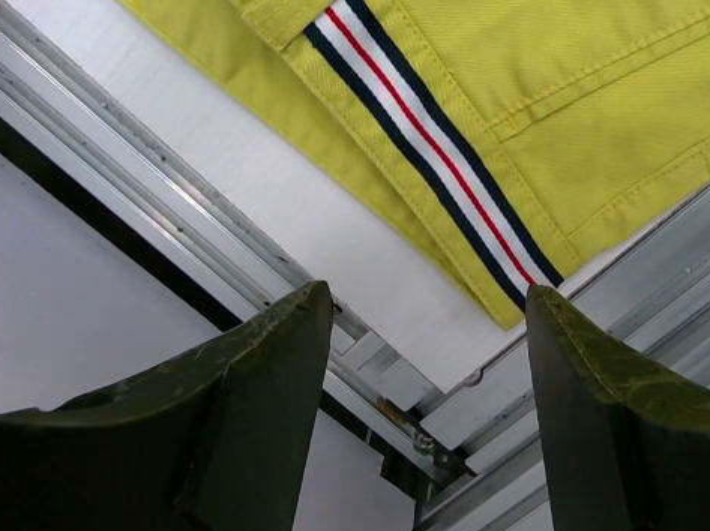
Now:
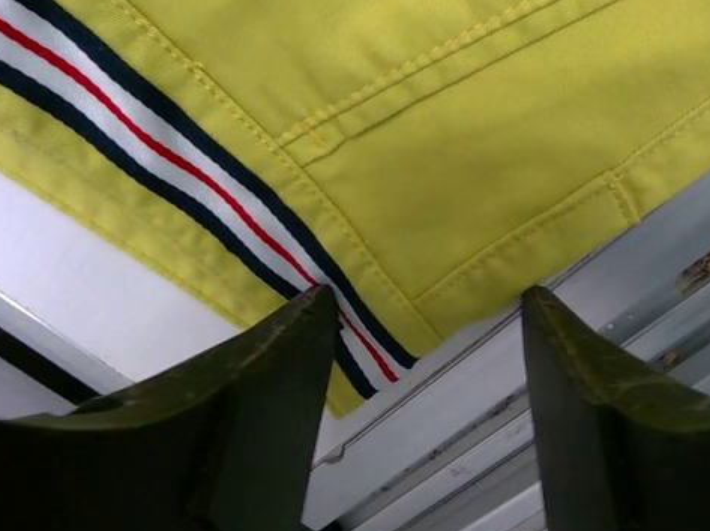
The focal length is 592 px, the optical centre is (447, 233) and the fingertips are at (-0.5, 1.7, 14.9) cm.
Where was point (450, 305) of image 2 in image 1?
[592, 238]
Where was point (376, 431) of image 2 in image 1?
[511, 356]
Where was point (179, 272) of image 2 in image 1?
[395, 215]
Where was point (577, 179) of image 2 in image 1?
[680, 147]
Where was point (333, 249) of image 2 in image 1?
[515, 202]
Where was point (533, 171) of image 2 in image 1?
[653, 141]
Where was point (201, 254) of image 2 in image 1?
[422, 205]
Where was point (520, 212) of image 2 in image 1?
[642, 169]
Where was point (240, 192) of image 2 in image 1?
[459, 159]
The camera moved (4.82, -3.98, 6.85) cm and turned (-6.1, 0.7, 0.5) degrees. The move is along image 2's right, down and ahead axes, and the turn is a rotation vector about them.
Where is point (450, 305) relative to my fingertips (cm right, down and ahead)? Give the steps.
Same point in image 1: (592, 238)
Lens distortion: small
Without the rotation = (592, 238) rotated by (6.1, -0.7, -0.5) degrees = (585, 174)
Disparity in x = 585 − 450 = 135 px
Pixels from centre = 585 − 447 = 138 px
Depth = (focal length × move right − pixels from centre × move ahead) ÷ disparity = (592 × 4.82 − 138 × 6.85) ÷ 135 = (2853.44 − 945.3) ÷ 135 = 1908.14 ÷ 135 = 14.1 cm
Right of the camera = (x − centre x) × depth ÷ focal length = (450 − 447) × 14.1 ÷ 592 = 0.1 cm
Down from the camera = (y − centre y) × depth ÷ focal length = (305 − 233) × 14.1 ÷ 592 = 1.7 cm
From the fingertips = (right, down, depth) − fingertips = (0.1, 1.7, 14.1) − (-0.5, 1.7, 14.9) = (0.6, 0.0, -0.8) cm
Would closing now pinch that exact spot? yes
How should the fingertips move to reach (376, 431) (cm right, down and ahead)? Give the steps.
Same point in image 1: (511, 356)
Lens distortion: small
Without the rotation = (511, 356) rotated by (6.1, -0.7, -0.5) degrees = (503, 291)
Disparity in y = 291 − 431 = -140 px
Pixels from centre = 291 − 233 = 58 px
Depth = (focal length × move down − pixels from centre × move ahead) ÷ disparity = (592 × (-3.98) − 58 × 6.85) ÷ (-140) = (-2356.16 − 397.3) ÷ (-140) = -2753.46 ÷ (-140) = 19.7 cm
Right of the camera = (x − centre x) × depth ÷ focal length = (376 − 447) × 19.7 ÷ 592 = -2.4 cm
Down from the camera = (y − centre y) × depth ÷ focal length = (431 − 233) × 19.7 ÷ 592 = 6.6 cm
From the fingertips = (right, down, depth) − fingertips = (-2.4, 6.6, 19.7) − (-0.5, 1.7, 14.9) = (-1.9, 4.9, 4.8) cm
Would closing now pinch that exact spot? no
